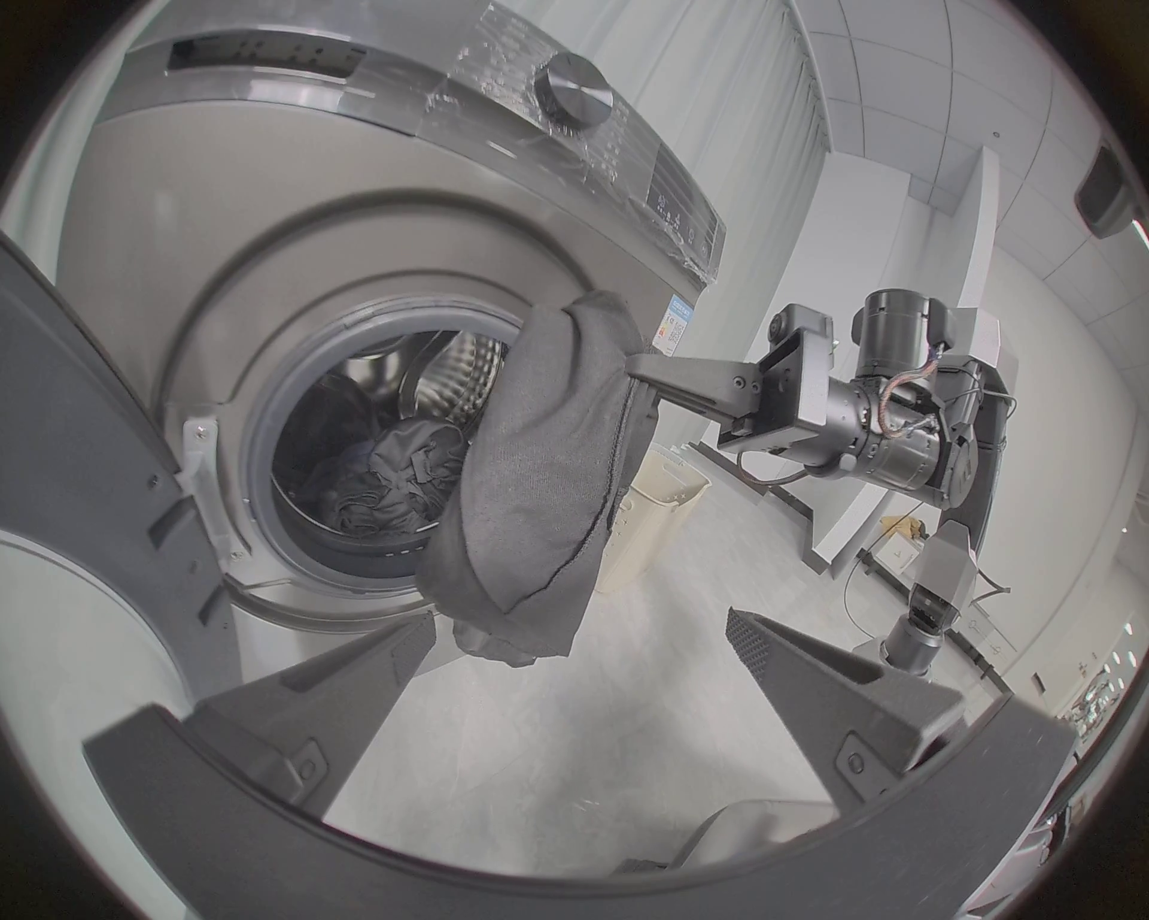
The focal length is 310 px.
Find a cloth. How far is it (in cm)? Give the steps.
Location: (512, 557)
Opposite edges: (470, 446), (619, 503)
Apparent size = sqrt((619 - 470)^2 + (503 - 446)^2) = 160 px
Actual size: about 8.1 cm
Distance = focal length * actual size / apparent size = 310 * 8.1 / 160 = 15.7 cm
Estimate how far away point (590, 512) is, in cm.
15.9
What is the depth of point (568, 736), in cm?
47.6
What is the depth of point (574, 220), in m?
0.207
